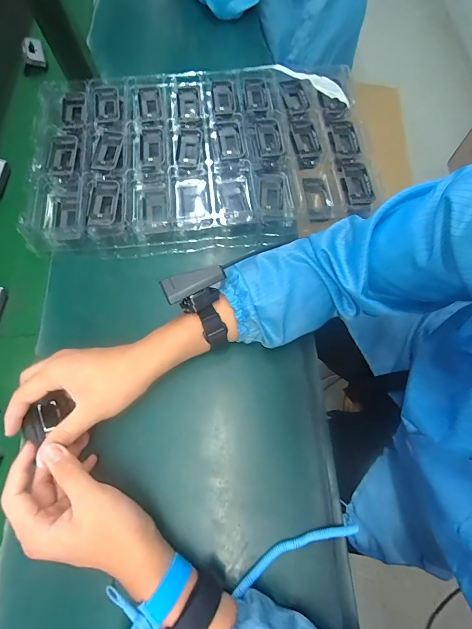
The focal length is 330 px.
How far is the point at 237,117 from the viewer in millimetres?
508

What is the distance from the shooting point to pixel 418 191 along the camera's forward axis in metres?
0.320

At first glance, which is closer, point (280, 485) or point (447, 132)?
point (280, 485)

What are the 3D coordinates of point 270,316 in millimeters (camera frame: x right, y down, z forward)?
(40, 3, 376)

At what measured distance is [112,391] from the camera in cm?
34.1

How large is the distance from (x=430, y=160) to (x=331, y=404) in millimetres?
1349

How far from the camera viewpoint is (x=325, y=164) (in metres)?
0.492

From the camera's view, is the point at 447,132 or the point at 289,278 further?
the point at 447,132

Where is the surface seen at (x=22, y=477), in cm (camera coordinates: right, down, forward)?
(-19.7, 15.1, 30.2)

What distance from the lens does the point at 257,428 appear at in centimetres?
38.5

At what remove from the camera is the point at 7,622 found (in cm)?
31.2

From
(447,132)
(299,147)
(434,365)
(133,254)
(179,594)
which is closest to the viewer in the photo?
(179,594)

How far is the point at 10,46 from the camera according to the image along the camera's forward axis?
71.1cm

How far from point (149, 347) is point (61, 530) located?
17.7 centimetres

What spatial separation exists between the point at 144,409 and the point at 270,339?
0.554ft

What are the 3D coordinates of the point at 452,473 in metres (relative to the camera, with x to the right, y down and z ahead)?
(0.184, 0.135, 0.278)

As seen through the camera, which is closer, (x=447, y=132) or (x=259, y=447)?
(x=259, y=447)

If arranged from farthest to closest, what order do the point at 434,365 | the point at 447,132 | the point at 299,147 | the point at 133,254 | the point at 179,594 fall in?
the point at 447,132
the point at 299,147
the point at 133,254
the point at 434,365
the point at 179,594

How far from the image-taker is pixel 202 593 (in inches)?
11.60

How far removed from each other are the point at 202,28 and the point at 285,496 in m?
0.958

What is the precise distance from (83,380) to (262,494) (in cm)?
22.9

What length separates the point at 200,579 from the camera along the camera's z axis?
1.006 feet

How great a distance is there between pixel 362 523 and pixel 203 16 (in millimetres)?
1037
